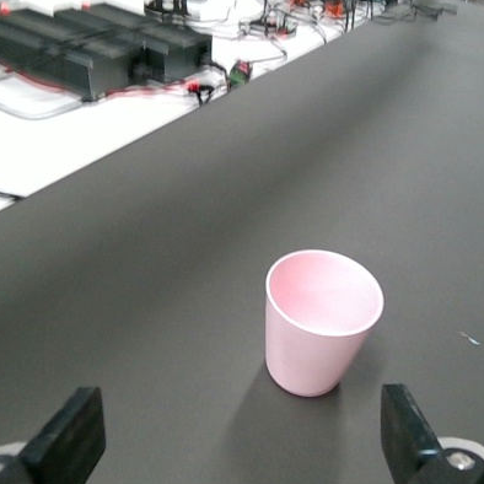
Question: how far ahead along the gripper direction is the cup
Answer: 18.4 centimeters

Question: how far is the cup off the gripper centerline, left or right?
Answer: right 4.6 centimeters

